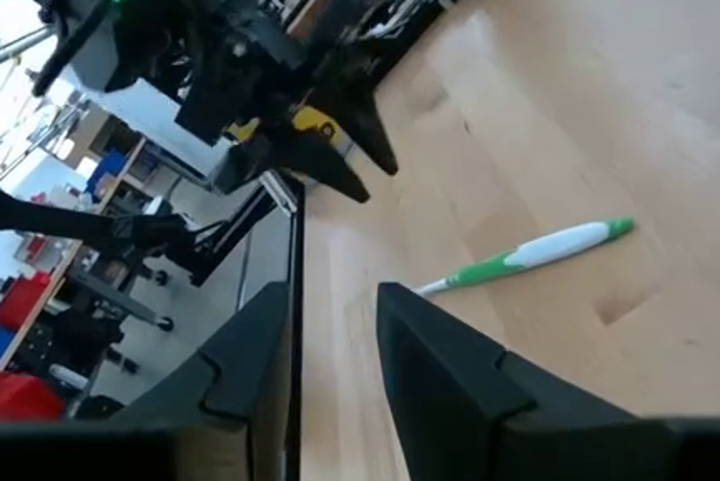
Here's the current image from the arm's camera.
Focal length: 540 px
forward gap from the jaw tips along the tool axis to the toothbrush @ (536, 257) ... 18 cm
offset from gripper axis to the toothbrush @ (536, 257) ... 13 cm to the right; 8 cm down
